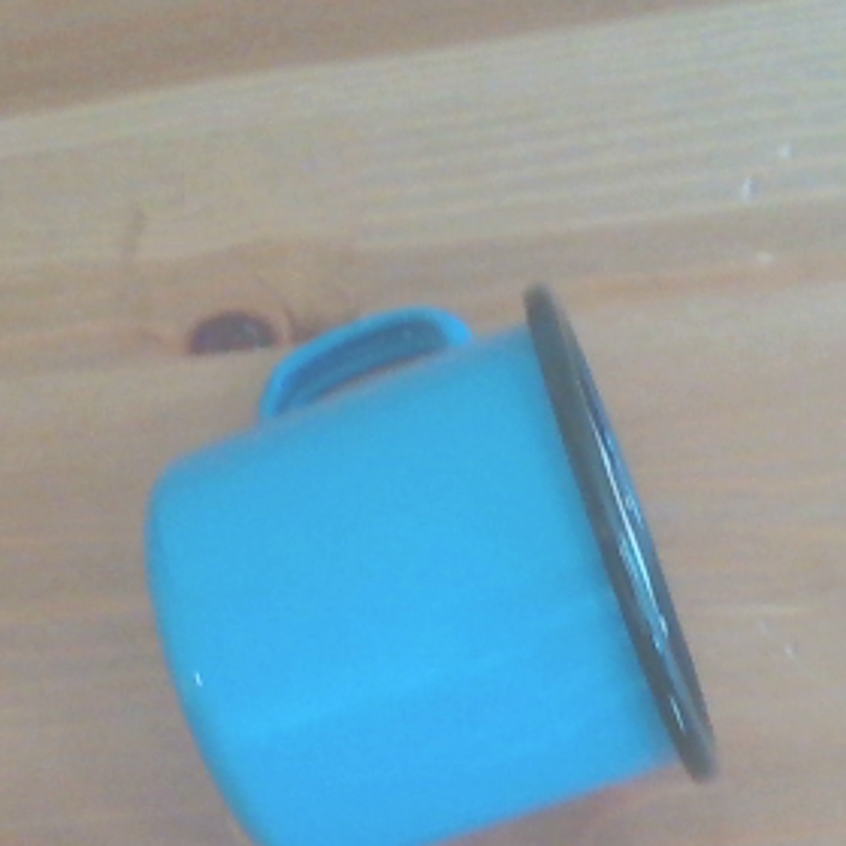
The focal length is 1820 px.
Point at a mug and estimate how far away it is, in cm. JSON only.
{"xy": [406, 599], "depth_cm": 29.1}
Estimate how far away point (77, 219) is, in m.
0.390
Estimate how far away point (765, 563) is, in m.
0.367
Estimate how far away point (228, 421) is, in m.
0.383
